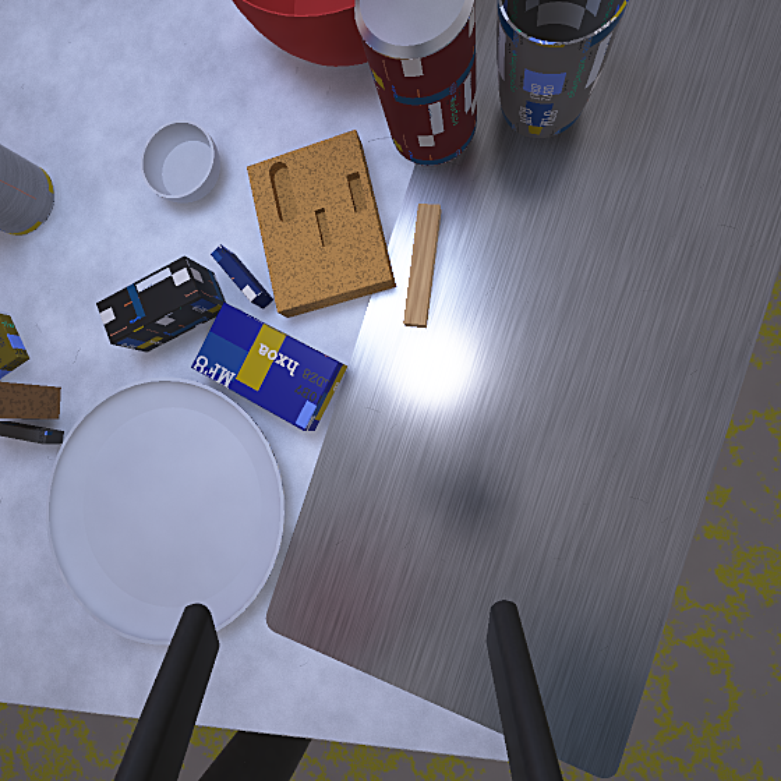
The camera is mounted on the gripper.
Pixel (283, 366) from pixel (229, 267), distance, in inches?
4
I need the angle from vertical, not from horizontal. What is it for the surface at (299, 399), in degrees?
90
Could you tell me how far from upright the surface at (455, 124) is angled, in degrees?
0
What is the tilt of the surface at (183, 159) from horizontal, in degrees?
0
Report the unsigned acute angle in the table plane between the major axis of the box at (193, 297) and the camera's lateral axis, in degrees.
24
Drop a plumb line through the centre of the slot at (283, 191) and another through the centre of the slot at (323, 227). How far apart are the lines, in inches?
2
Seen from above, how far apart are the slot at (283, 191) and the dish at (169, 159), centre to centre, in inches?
4
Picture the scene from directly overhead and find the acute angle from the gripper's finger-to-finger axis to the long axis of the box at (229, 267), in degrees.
49
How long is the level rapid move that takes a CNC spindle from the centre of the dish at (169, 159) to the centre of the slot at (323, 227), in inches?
5
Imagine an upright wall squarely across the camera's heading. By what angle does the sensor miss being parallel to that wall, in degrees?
79
